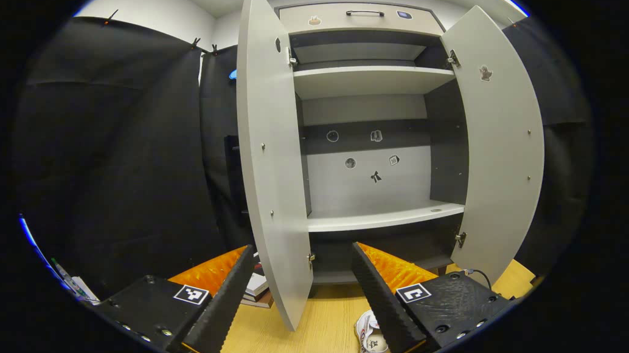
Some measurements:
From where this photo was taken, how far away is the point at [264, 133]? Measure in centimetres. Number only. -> 22.8
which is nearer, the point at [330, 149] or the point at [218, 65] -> point at [330, 149]
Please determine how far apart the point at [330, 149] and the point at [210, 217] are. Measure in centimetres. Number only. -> 69.4
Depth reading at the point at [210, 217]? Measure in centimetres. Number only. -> 85.7
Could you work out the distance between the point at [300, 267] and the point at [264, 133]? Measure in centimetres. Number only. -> 29.8
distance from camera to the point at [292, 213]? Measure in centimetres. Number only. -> 33.4
